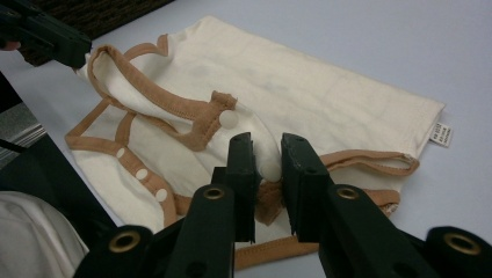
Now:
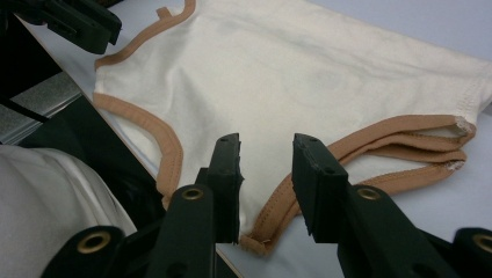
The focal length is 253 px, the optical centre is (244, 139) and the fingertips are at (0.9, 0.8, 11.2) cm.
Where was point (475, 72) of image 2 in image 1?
[415, 109]
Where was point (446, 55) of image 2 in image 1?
[391, 92]
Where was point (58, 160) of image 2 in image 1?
[23, 206]
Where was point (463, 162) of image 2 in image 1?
[397, 205]
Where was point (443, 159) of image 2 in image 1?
[383, 201]
